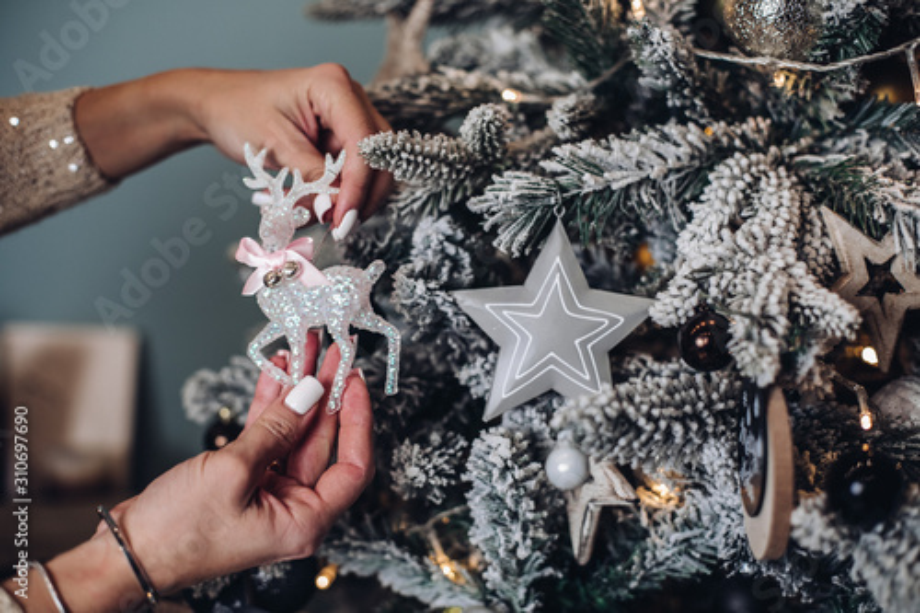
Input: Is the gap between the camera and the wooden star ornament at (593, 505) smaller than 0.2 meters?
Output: No.
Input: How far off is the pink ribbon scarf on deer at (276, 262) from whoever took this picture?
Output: The depth is 42 centimeters.
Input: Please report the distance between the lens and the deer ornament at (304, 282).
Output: Depth: 41 centimeters.
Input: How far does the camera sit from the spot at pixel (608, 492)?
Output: Somewhere near 40 centimeters.
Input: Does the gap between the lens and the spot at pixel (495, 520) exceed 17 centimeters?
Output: Yes.
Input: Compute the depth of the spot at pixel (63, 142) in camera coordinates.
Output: The depth is 54 centimeters.
